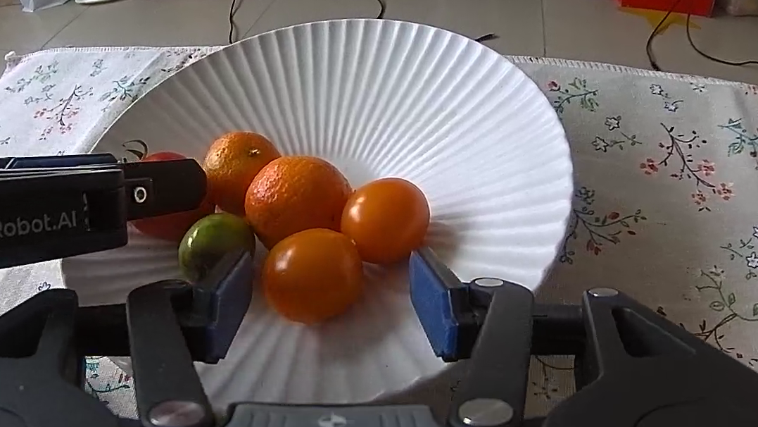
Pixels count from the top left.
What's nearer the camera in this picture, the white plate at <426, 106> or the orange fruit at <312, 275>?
The closer one is the orange fruit.
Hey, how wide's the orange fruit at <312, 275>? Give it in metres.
Somewhere near 0.033 metres.
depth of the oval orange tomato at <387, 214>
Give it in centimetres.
Depth: 17.9 centimetres.
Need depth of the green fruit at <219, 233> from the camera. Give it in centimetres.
I'd estimate 18.1 centimetres.
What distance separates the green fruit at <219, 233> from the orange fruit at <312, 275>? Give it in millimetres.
My estimate is 41 millimetres.
